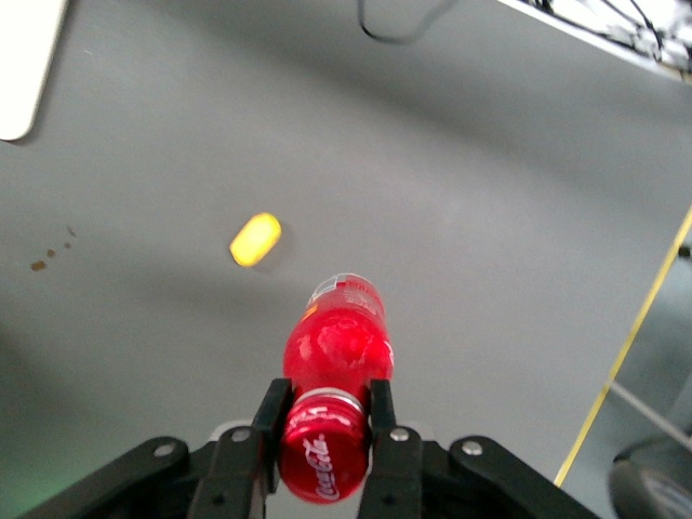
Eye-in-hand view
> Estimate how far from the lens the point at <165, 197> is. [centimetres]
around 60.6 centimetres
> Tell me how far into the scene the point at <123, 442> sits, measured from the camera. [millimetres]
around 653 millimetres
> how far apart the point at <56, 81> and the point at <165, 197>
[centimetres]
around 21.4 centimetres
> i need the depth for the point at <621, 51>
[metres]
around 0.607 metres
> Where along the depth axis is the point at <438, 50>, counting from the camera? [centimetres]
around 59.6 centimetres
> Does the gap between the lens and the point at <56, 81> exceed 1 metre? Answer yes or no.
no
